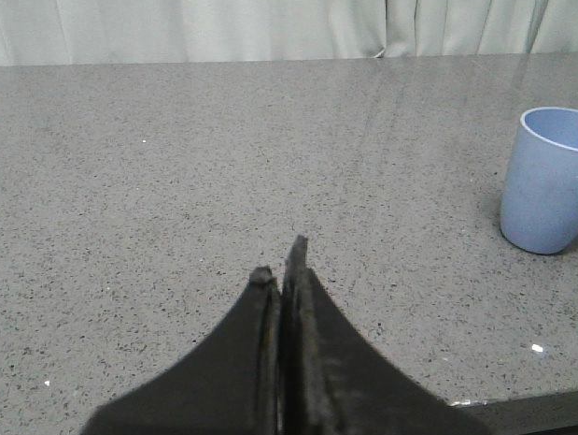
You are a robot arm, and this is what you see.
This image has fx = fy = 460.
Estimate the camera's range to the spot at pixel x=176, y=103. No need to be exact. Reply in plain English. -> 63 cm.
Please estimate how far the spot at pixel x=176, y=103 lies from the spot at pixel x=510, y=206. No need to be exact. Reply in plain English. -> Best guess: 44 cm.
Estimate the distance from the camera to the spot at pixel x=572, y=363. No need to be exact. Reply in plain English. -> 31 cm, roughly.
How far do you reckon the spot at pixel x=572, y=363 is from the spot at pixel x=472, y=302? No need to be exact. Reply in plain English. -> That's roughly 7 cm.
